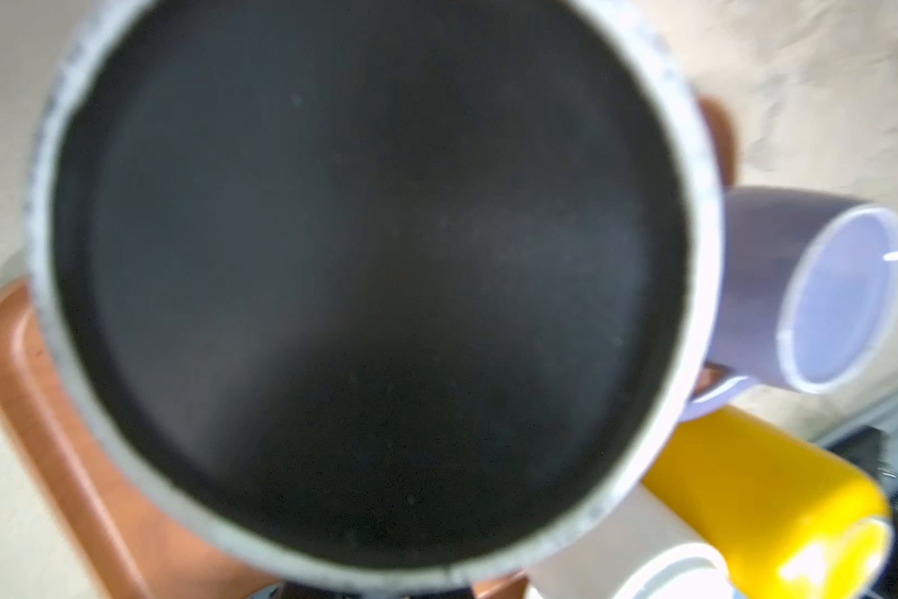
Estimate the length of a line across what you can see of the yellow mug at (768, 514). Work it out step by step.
Actual size ~ 7.4 cm
Endpoints: (729, 576), (814, 445)
Apparent size = sqrt((814 - 729)**2 + (576 - 445)**2) = 156 px
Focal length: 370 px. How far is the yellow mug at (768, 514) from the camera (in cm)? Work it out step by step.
Distance = focal length * actual size / apparent size = 370 * 7.4 / 156 = 17.6 cm
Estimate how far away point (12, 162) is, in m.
0.138
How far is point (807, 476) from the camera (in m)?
0.174
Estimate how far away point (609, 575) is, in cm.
16.8
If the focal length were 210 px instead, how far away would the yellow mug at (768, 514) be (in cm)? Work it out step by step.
Distance = focal length * actual size / apparent size = 210 * 7.4 / 156 = 10.0 cm
